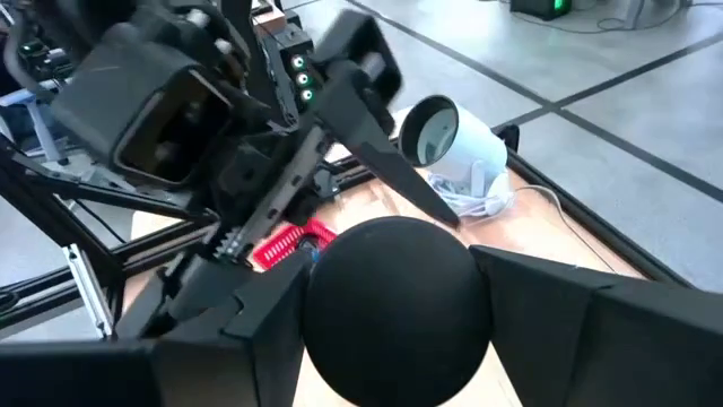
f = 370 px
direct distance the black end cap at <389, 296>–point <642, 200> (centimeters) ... 199.0
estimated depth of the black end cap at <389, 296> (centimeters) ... 8.3
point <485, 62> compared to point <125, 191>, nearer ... point <125, 191>
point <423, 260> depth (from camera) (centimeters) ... 8.5
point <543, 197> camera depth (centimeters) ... 60.9
